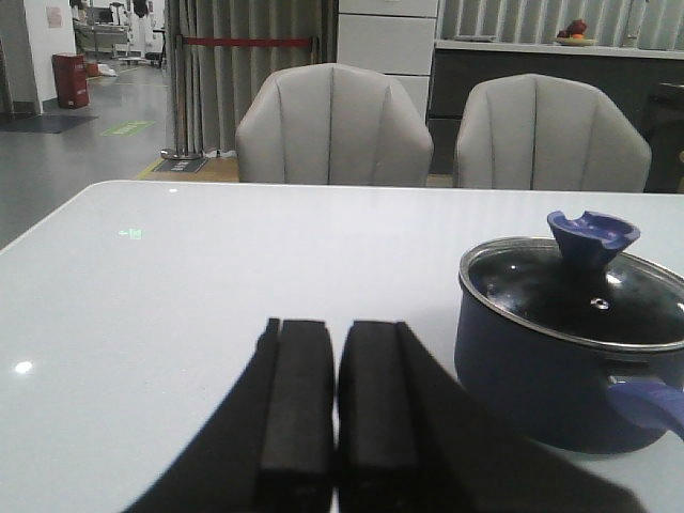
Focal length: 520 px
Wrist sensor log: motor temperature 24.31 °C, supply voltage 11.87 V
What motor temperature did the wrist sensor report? 24.31 °C
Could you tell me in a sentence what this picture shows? A dark blue pot with a lid sits on a white table, with the gripper's black fingers in the foreground and two pale chairs behind the table.
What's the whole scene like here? The view looks across a glossy white table where a lidded dark blue pot stands on the right, with two black gripper fingers reaching in from the bottom. Two light-coloured padded chairs are on the far side. Beyond them are grey curtains, white and dark cabinets with a counter, and an open area with a red bin on the left.
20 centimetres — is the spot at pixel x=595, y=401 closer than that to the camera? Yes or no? No
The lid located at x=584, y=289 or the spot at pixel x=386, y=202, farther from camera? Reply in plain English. Out of the lid located at x=584, y=289 and the spot at pixel x=386, y=202, the one further from the camera is the spot at pixel x=386, y=202.
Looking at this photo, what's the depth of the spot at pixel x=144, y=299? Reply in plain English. From the lens, the spot at pixel x=144, y=299 is about 51.9 centimetres away.
